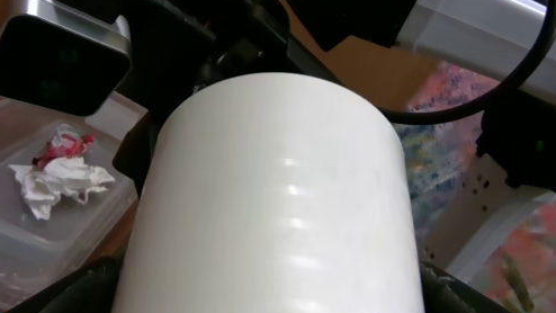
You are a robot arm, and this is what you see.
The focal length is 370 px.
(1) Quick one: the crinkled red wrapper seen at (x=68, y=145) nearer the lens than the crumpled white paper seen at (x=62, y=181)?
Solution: no
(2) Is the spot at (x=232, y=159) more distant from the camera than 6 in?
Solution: no
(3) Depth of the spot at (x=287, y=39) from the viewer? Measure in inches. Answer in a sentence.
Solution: The spot at (x=287, y=39) lies at roughly 5.7 in from the camera.
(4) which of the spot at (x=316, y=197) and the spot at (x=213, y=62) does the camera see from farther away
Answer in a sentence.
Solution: Depth comparison of the spot at (x=316, y=197) and the spot at (x=213, y=62): the farther is the spot at (x=213, y=62).
